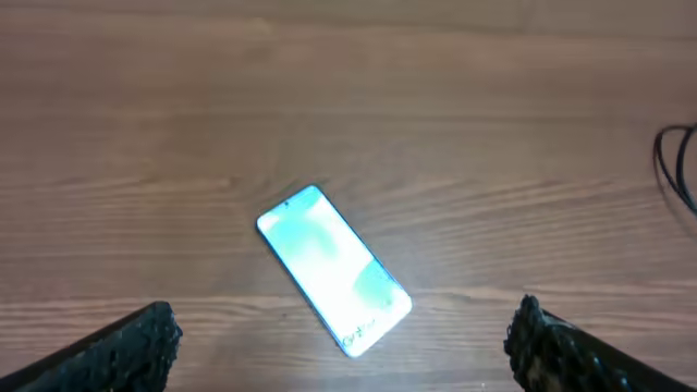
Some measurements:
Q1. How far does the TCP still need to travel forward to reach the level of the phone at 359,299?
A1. 179mm.

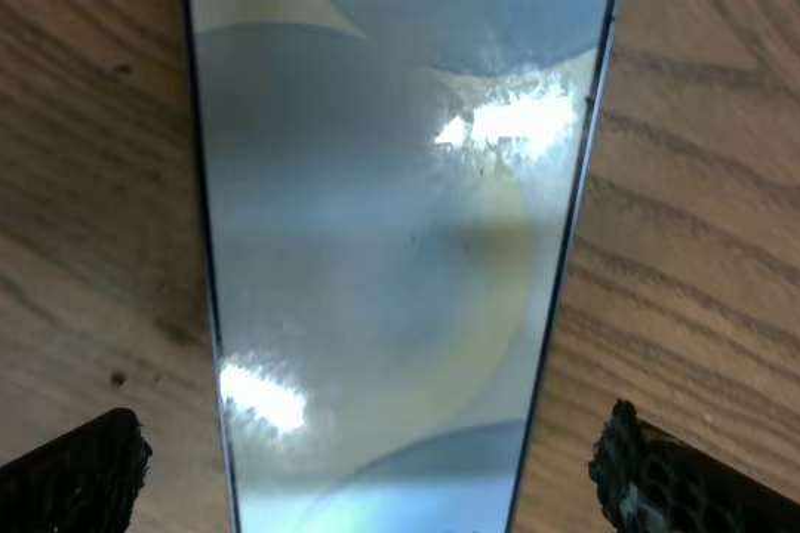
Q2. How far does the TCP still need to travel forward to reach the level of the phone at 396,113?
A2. 22mm.

